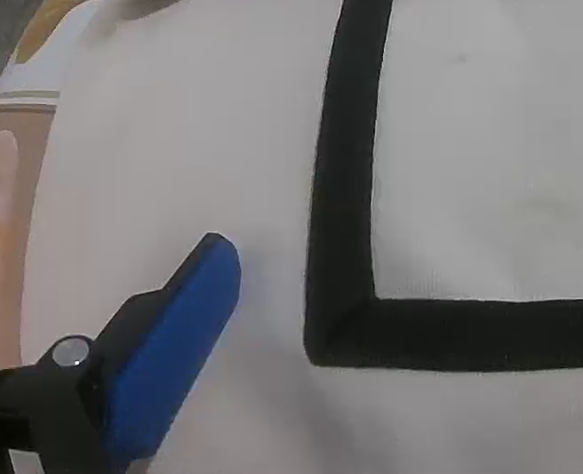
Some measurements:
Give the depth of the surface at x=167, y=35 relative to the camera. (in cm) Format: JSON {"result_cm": 16.2}
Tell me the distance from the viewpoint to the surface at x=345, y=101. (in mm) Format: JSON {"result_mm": 134}
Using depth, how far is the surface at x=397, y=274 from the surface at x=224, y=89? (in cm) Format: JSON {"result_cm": 7.1}
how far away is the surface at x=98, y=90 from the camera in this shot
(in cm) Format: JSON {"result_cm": 15.6}
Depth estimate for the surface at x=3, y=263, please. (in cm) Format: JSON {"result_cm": 15.6}
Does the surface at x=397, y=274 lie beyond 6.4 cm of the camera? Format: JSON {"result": true}
